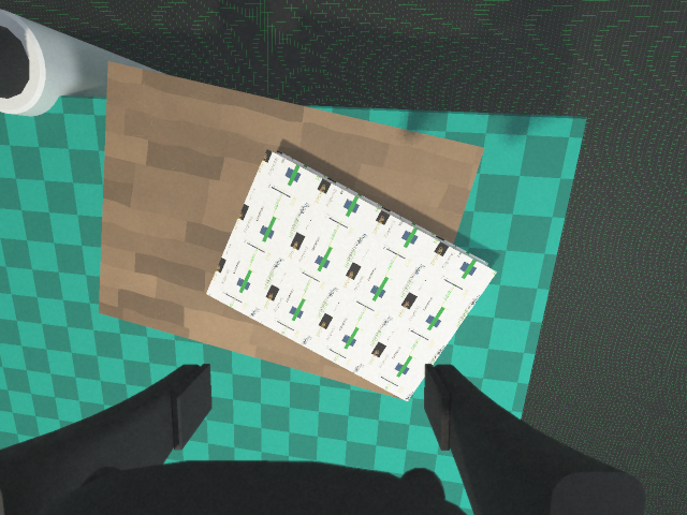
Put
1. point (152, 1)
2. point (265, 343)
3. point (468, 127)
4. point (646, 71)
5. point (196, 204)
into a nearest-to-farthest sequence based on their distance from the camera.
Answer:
point (468, 127) < point (196, 204) < point (265, 343) < point (646, 71) < point (152, 1)

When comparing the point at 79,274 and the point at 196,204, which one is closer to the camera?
the point at 196,204

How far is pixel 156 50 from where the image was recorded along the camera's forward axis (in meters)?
0.946

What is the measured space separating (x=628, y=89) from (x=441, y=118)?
814 mm

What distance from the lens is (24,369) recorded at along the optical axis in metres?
0.450

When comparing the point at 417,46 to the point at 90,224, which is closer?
the point at 90,224

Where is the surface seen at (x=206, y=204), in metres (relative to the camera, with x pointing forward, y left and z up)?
(0.361, 0.139, 0.054)

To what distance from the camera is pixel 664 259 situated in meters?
0.906

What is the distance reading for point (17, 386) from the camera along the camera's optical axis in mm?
459

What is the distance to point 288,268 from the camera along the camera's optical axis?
1.099 ft

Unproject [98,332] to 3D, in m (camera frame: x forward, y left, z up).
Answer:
(0.420, 0.289, -0.088)

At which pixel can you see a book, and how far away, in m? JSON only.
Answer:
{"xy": [346, 276], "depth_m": 0.329}

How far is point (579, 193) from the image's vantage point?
0.894m

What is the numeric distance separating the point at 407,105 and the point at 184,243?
2.352 feet

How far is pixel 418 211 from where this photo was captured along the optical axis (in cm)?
33.5

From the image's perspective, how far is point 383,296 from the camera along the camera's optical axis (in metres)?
0.329

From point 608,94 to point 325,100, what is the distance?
67.0cm

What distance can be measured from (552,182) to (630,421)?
3.608 feet
